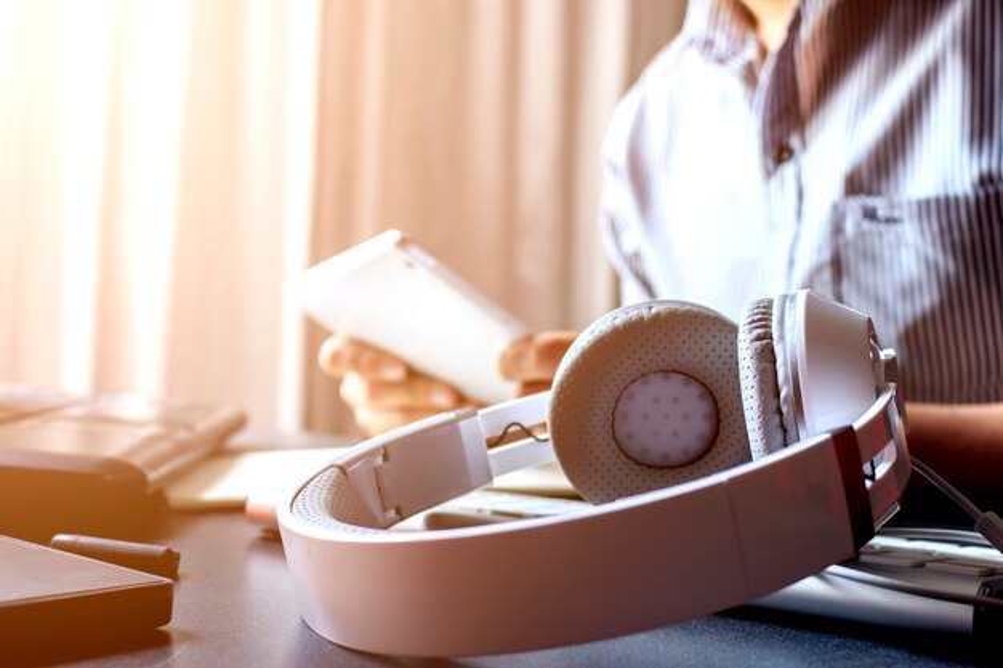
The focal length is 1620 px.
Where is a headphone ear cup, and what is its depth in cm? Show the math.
Location: (643, 404)
Edge pixels: (566, 474), (734, 324)
Size in the image = √((734 − 566)² + (474 − 324)²) = 225 px
Actual size ≈ 7.5 cm
Distance from the camera = focal length × actual size ÷ size in the image = 1620 × 7.5 ÷ 225 = 54.0 cm
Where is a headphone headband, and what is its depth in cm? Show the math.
Location: (604, 539)
Edge pixels: (297, 587), (902, 447)
Size in the image = √((902 − 297)² + (587 − 447)²) = 621 px
Actual size ≈ 16.9 cm
Distance from the camera = focal length × actual size ÷ size in the image = 1620 × 16.9 ÷ 621 = 44.1 cm
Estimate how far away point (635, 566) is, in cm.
42.7
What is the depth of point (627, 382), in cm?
53.5
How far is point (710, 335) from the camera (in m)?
0.530
